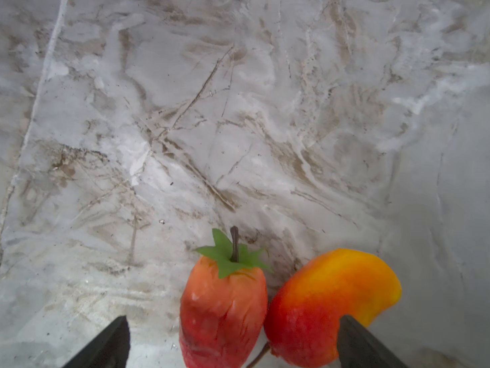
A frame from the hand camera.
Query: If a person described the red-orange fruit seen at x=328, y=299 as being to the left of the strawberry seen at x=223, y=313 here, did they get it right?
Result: no
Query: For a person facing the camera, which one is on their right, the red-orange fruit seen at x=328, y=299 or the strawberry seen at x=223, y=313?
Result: the strawberry
